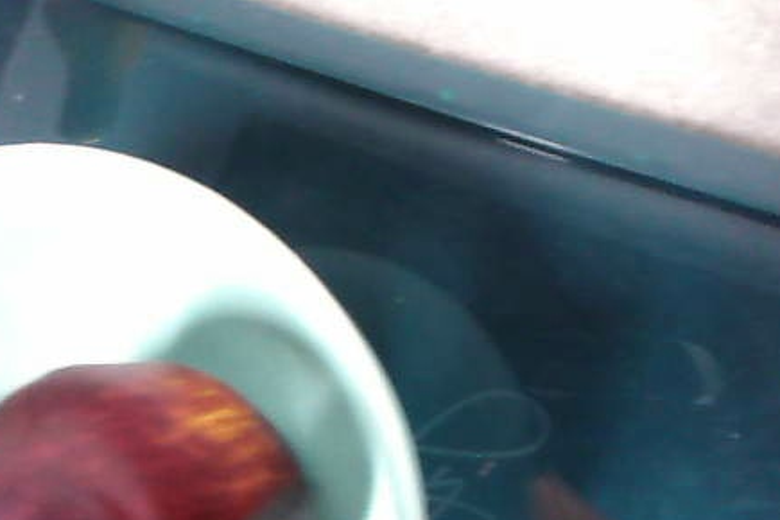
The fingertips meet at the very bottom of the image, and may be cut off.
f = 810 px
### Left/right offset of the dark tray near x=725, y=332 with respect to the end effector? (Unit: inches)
2.1in to the right

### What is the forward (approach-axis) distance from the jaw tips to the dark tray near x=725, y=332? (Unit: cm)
3.0cm

